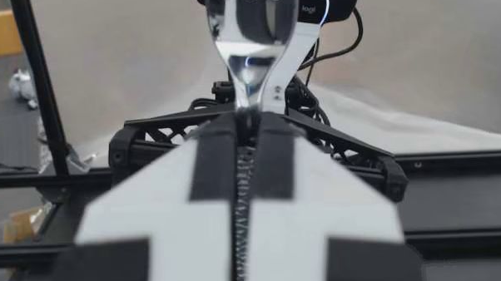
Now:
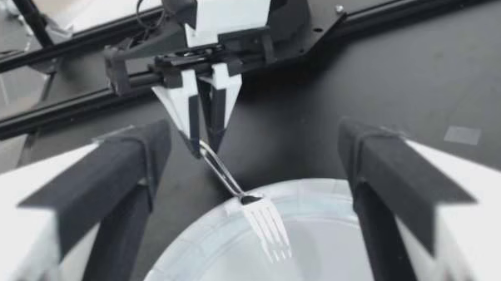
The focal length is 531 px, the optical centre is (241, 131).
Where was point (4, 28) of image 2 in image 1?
[9, 109]
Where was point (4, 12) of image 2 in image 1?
[15, 94]
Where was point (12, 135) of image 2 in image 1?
[1, 266]
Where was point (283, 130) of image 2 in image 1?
out of view
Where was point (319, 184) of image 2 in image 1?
out of view
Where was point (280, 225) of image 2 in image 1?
out of view
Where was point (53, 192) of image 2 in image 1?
on the gripper
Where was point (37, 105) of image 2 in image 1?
[36, 239]
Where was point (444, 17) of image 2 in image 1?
[461, 261]
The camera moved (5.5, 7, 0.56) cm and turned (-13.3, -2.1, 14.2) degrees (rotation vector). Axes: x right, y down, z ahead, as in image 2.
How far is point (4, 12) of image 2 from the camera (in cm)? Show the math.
Match in image 1: (15, 94)
Lens distortion: small
Corrected for the turn = (15, 94) rotated by (13.3, 2.1, -14.2) degrees = (13, 25)
Shift in y = 25 - 12 = 13 px
Pixels from centre = 25 - 131 = -106 px
Depth = (focal length * move down - pixels from centre * move ahead) / shift = (531 * 7 - (-106) * 0.56) / 13 = (3717 - (-59.36)) / 13 = 3776.36 / 13 = 290.5 cm
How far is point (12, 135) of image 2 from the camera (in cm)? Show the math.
Match in image 1: (1, 266)
Lens distortion: small
Corrected for the turn = (1, 266) rotated by (13.3, 2.1, -14.2) degrees = (57, 189)
Shift in y = 189 - 135 = 54 px
Pixels from centre = 189 - 131 = 58 px
Depth = (focal length * move down - pixels from centre * move ahead) / shift = (531 * 7 - 58 * 0.56) / 54 = (3717 - 32.48) / 54 = 3684.52 / 54 = 68.2 cm
